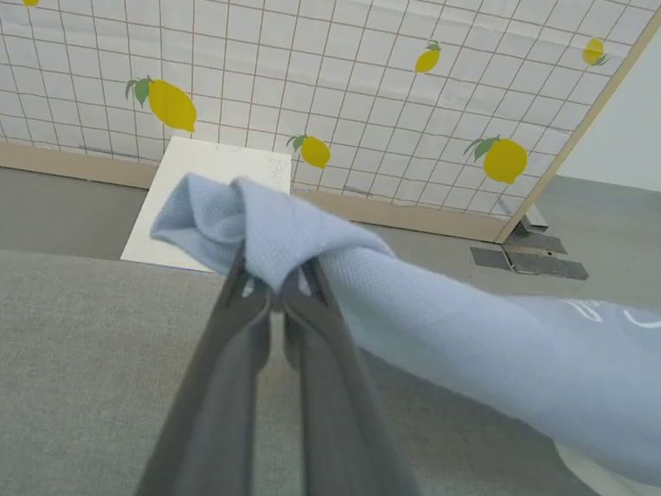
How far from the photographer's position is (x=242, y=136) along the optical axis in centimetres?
73.0

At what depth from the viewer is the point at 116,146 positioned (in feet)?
2.381

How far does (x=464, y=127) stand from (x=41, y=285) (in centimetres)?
67.9

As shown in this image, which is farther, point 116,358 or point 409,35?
point 409,35

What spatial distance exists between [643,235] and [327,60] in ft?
2.934

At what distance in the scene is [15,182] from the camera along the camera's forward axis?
0.735m

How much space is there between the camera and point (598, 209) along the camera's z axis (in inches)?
44.38

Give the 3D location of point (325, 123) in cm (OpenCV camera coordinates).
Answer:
(-0.9, -21.5, 72.2)

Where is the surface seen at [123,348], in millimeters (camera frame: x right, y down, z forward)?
(-118, 58, 234)

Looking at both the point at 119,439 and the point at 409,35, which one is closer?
the point at 119,439

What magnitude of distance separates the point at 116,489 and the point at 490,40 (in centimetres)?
69.5

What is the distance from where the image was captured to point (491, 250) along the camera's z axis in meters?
0.933

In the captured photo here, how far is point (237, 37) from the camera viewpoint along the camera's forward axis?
0.599 m

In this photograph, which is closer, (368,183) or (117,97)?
(117,97)

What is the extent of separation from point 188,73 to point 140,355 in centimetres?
53.8

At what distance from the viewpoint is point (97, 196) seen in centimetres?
76.5

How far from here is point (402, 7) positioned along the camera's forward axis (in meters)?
0.591

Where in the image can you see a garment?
(534,375)
